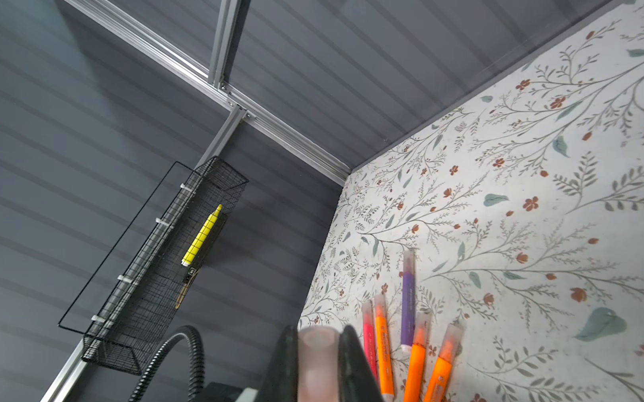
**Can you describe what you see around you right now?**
I see a pale surface printed with leafy branches and small reddish flowers, with several orange, purple and pinkish-red pens or markers lying on it. Beside it is a grey panelled wall with metal framing and a black wire basket holding a yellow item. My view is tilted, and the gripper is at the bottom edge.

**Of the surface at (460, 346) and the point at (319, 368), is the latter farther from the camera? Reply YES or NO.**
NO.

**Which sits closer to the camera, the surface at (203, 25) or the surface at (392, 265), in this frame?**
Going with the surface at (392, 265).

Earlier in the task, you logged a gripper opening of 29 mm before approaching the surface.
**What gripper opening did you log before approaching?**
29 mm

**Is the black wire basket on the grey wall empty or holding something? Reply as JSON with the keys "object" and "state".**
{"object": "black wire basket", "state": "holding something"}

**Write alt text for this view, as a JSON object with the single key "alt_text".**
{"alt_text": "A tilted view of colorful pens or markers on a floral-patterned surface beside a grey panelled wall with a wire basket."}

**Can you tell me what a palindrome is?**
A palindrome is a word or phrase that reads the same forwards and backwards, such as "level".

